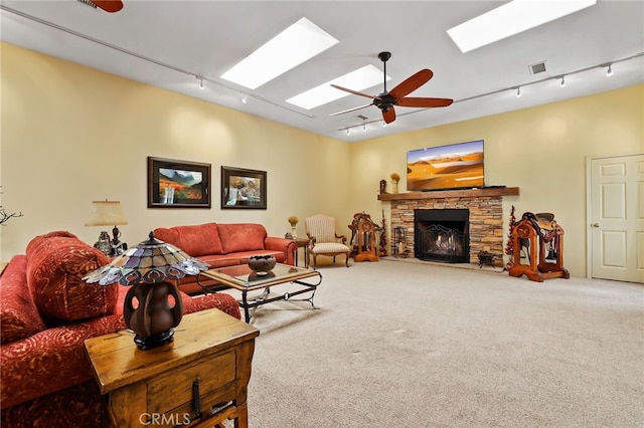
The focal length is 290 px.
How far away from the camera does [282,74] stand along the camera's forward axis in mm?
4055

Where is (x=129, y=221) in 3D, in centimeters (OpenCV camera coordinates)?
(-279, 11, 420)

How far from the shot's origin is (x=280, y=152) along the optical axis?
6219 millimetres

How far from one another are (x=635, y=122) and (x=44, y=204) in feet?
27.3

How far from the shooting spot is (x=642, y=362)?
2129 mm

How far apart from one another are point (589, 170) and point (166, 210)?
22.7ft

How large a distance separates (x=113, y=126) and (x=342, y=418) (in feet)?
14.9

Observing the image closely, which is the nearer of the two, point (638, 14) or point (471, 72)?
point (638, 14)

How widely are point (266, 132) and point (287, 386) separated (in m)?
5.04

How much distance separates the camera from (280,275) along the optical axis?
3170 millimetres

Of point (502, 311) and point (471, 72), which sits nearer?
point (502, 311)

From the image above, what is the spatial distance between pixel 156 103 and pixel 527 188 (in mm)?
6544

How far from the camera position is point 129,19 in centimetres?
291

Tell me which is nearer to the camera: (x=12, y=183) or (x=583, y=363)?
(x=583, y=363)

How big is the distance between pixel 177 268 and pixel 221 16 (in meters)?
2.85

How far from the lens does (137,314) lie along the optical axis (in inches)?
43.0

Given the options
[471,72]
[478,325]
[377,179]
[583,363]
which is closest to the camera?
[583,363]

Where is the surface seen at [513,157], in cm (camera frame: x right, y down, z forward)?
(366, -108, 552)

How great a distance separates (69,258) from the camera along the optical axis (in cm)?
115

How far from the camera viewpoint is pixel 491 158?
227 inches

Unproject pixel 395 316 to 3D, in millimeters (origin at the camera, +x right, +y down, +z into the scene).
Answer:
(785, 1094, 3072)

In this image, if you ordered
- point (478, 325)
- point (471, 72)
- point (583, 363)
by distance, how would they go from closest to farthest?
point (583, 363), point (478, 325), point (471, 72)

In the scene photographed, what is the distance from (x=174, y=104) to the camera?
4.65m
